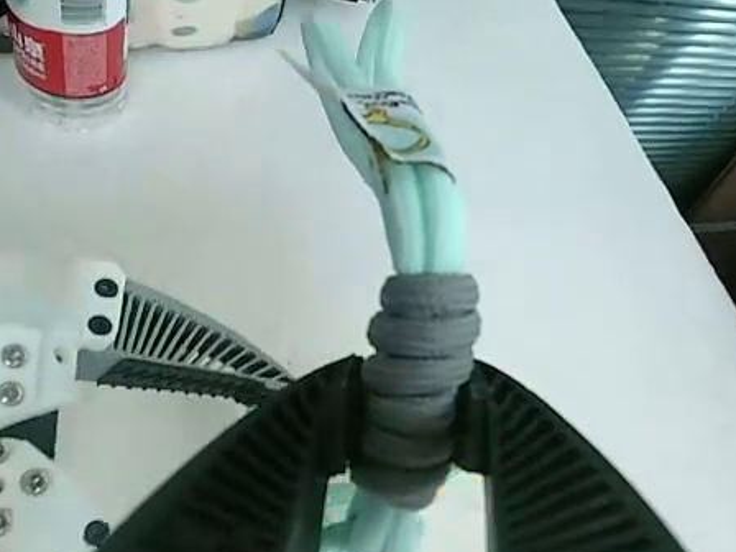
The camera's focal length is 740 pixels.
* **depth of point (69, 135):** 0.47 m
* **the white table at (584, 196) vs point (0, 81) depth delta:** 0.10 m
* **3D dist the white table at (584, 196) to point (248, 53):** 0.28 m
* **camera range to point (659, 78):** 1.08 m
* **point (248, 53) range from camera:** 0.54 m
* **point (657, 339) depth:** 0.52 m
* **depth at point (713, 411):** 0.51 m
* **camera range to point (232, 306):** 0.44 m
